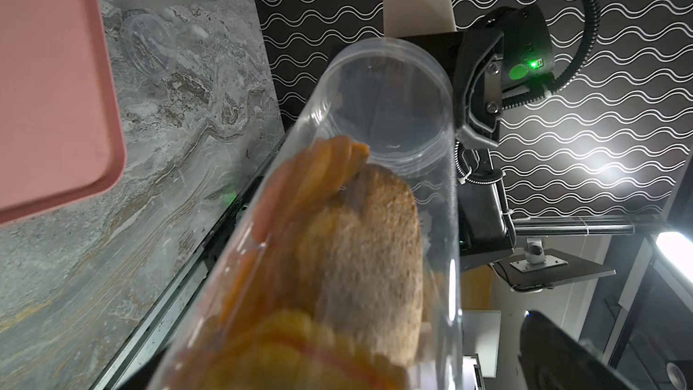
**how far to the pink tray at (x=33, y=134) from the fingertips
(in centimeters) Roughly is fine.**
31

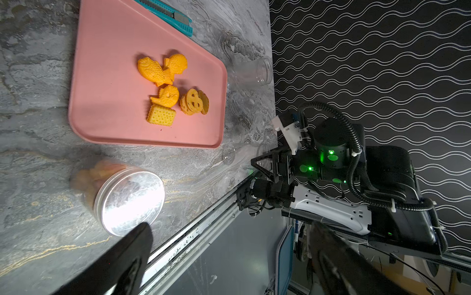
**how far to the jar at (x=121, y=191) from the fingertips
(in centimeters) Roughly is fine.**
13

